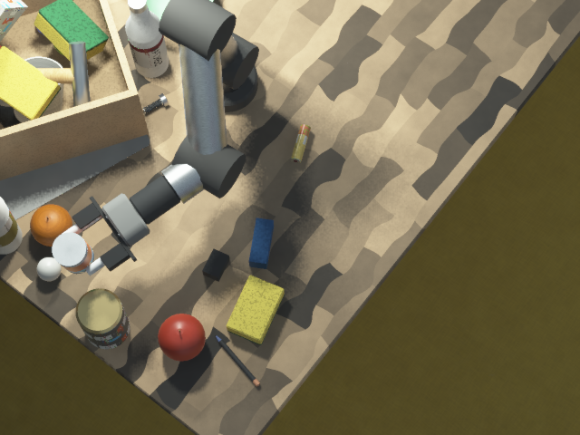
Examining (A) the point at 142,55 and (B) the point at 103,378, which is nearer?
(A) the point at 142,55

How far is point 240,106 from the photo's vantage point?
2478mm

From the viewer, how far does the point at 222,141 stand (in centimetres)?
224.9

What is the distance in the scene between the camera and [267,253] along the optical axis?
2375mm

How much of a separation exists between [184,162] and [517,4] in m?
0.705

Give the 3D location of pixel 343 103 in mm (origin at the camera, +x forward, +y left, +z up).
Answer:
(2494, -93, 197)

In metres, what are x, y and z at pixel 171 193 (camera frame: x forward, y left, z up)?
(2.250, 0.185, 0.037)

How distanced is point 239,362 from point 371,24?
649 millimetres

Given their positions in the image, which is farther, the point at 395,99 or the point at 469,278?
the point at 469,278

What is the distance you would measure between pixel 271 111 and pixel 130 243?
15.53 inches

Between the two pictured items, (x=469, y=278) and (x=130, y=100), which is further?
(x=469, y=278)

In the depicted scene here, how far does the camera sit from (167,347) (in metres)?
2.298

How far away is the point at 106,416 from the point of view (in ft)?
10.245

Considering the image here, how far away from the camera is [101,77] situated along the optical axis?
2.513 metres

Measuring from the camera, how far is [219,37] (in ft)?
7.127

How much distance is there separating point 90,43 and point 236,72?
0.266 meters

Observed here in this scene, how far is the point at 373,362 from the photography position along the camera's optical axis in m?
3.154
